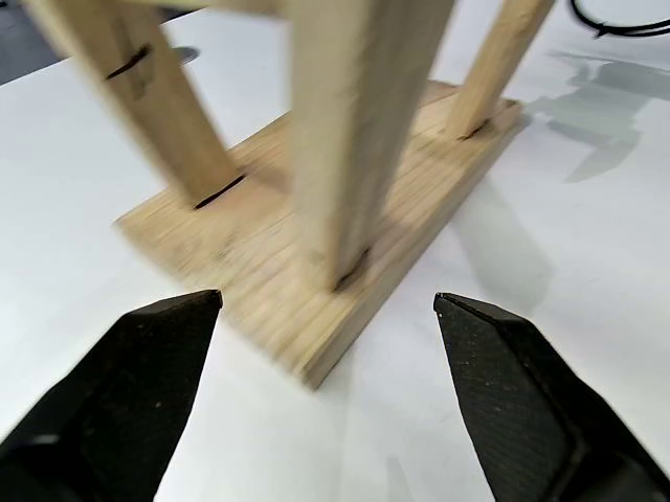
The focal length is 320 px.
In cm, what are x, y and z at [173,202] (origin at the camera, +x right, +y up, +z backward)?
(-9.9, 4.4, -19.4)

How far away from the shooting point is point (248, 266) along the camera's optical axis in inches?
6.19

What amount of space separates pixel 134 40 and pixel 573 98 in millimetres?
336

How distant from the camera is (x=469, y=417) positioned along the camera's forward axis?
79 mm

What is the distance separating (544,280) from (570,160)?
0.389 ft

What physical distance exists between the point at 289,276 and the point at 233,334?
1.53 inches

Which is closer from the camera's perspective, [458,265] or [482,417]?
[482,417]

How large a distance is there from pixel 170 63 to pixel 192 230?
0.260 ft

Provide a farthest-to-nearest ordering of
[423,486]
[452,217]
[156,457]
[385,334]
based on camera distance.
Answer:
[452,217], [385,334], [423,486], [156,457]

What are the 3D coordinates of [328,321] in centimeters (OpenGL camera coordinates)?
(-0.3, -2.1, -13.6)

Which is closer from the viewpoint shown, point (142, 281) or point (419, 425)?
point (419, 425)

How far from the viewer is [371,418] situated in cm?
13.2

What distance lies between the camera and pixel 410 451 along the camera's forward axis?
12.5 cm

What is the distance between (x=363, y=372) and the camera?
0.143 metres

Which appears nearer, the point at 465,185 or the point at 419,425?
the point at 419,425

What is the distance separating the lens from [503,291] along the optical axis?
0.168 meters

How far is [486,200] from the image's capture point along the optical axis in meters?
0.210

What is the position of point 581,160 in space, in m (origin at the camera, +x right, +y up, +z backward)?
(0.178, 0.082, -0.230)

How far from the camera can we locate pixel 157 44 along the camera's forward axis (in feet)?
0.454

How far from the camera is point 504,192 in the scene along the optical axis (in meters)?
0.213

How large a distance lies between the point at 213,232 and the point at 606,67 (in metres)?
0.412

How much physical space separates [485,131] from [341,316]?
7.03 inches

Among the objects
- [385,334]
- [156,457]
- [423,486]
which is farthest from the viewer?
[385,334]
